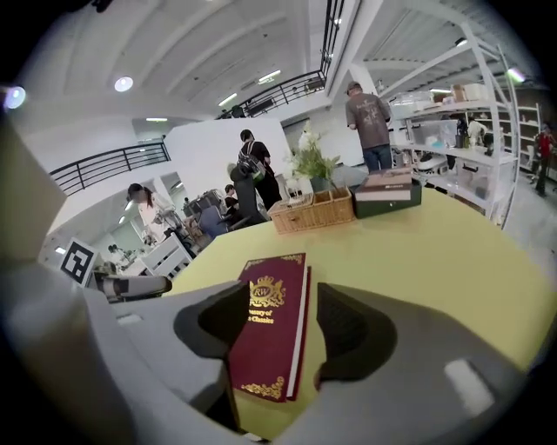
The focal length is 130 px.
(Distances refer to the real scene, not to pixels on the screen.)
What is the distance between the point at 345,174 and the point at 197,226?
15.503 feet

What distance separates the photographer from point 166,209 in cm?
134.5

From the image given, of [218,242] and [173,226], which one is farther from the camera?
[173,226]

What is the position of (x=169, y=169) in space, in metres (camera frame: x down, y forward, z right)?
(-1.714, 3.505, -3.855)

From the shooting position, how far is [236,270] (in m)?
0.422

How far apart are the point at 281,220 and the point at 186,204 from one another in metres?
4.385

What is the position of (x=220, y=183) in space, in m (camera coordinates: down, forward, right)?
(-1.070, 3.679, -1.864)

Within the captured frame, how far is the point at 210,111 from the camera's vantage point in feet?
15.497

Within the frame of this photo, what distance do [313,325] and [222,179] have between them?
412.5 cm

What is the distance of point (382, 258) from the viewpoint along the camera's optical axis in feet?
0.826

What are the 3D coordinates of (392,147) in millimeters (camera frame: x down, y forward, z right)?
(-1214, 1662, 1856)

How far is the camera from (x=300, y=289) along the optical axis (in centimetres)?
22.1

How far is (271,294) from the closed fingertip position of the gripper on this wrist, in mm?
157

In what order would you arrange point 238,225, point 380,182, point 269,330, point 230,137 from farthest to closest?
1. point 230,137
2. point 238,225
3. point 380,182
4. point 269,330

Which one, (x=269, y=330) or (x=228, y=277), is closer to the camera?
(x=269, y=330)

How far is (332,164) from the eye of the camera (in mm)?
421

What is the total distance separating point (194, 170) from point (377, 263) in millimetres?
4755

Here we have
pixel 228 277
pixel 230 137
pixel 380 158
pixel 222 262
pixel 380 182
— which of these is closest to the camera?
pixel 380 182

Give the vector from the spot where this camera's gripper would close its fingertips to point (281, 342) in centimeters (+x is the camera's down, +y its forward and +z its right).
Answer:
(12.5, 4.3, 0.5)

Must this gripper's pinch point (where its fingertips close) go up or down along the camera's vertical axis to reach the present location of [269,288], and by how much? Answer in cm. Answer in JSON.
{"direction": "down", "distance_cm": 8.7}

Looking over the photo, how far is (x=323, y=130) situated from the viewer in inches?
172.67

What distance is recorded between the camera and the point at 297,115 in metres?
3.708

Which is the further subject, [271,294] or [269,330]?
[271,294]

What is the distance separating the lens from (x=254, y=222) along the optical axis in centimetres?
137.0

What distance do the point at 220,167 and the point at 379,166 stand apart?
3759 millimetres

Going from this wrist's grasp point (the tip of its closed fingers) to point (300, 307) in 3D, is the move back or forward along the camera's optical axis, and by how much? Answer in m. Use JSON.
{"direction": "forward", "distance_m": 0.087}

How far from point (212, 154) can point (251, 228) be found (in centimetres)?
372.7
